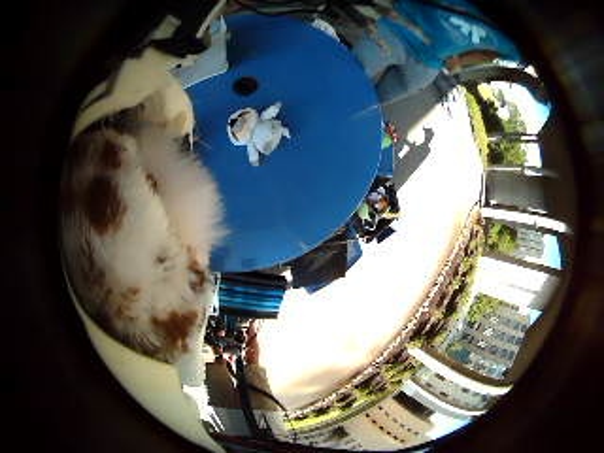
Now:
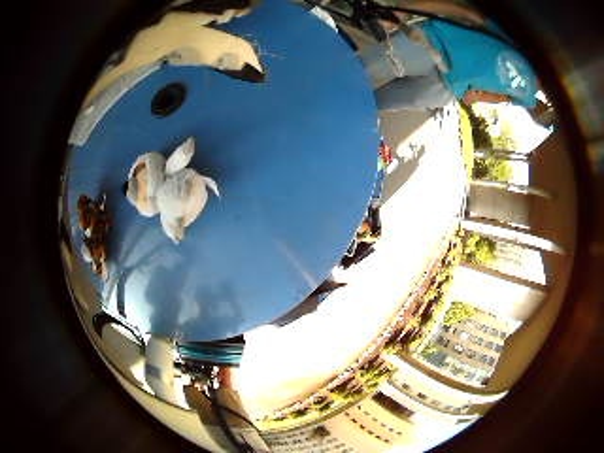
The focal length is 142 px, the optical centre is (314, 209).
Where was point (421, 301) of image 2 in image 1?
[446, 291]
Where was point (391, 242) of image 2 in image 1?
[410, 223]
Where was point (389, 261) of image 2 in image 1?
[410, 243]
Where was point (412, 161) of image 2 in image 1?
[423, 146]
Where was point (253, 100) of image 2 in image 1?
[299, 91]
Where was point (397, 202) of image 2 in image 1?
[412, 187]
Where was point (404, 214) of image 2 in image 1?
[421, 198]
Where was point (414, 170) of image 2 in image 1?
[426, 156]
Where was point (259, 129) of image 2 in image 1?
[304, 107]
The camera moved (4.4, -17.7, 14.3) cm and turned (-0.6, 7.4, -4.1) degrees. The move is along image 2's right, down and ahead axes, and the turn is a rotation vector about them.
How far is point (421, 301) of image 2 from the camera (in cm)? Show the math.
In image 1: (446, 291)
Lens distortion: too large to triangulate
Estimated depth ≈ 342.1 cm
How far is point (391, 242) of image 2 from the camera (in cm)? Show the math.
In image 1: (410, 223)
Lens distortion: too large to triangulate
Estimated depth ≈ 219.3 cm
